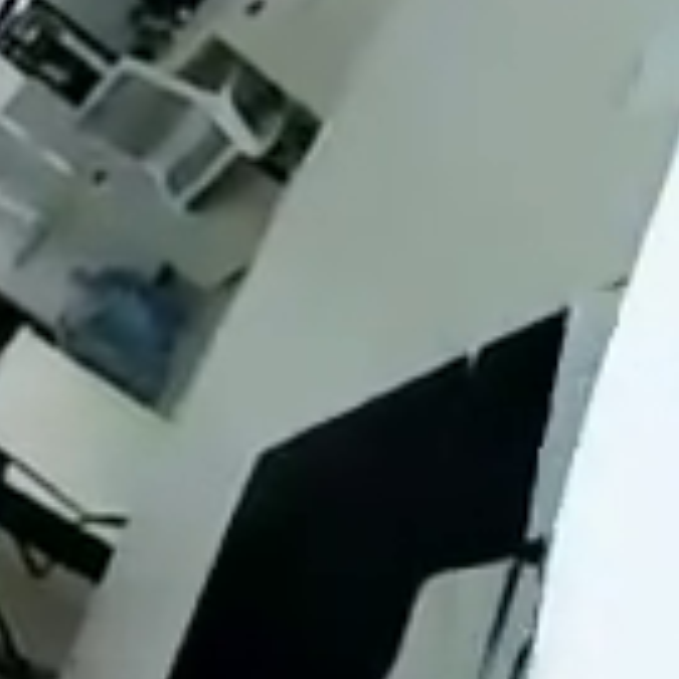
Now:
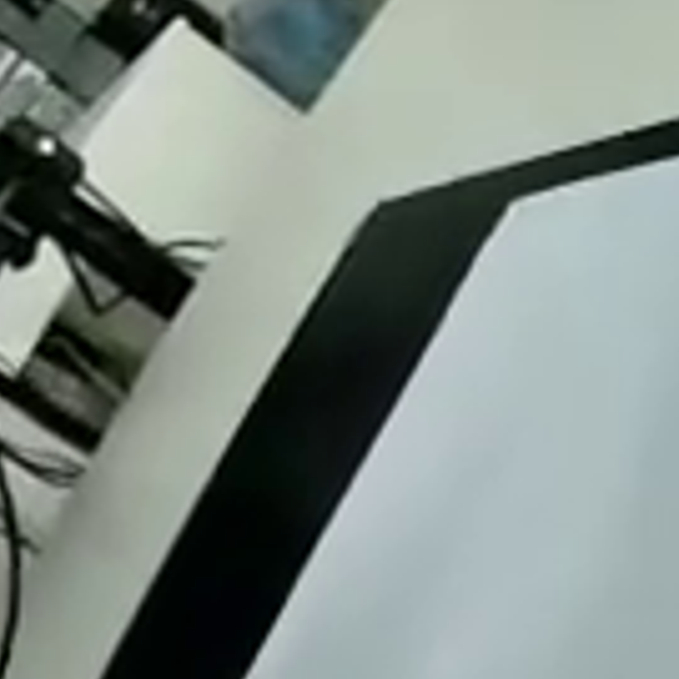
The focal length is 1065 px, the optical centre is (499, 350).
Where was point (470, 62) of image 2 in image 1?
[309, 342]
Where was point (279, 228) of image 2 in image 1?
[181, 485]
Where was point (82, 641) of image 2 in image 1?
out of view
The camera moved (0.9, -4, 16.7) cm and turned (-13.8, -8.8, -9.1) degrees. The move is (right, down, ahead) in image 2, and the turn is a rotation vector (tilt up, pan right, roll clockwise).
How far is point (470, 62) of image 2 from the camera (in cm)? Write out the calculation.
In image 1: (309, 342)
Lens distortion: too large to triangulate
Depth by eye ≈ 44.5 cm
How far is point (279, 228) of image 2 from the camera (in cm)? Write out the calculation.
In image 1: (181, 485)
Lens distortion: too large to triangulate
Depth by eye ≈ 51.2 cm
